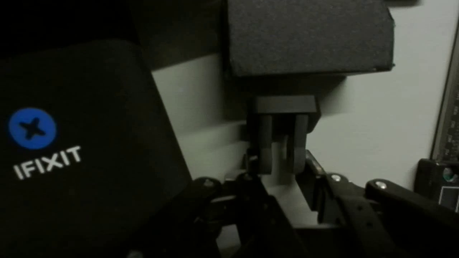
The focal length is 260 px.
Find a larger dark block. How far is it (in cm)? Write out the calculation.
Pixel: (294, 36)
Edges: (228, 38), (393, 38)
Size in the image = 393 − 228 = 165 px
Real size ≈ 8.1 cm
Depth = focal length × real size / size in the image = 260 × 8.1 / 165 = 12.8 cm
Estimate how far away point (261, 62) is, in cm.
12.8
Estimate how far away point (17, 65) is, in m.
0.127
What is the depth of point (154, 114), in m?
0.152
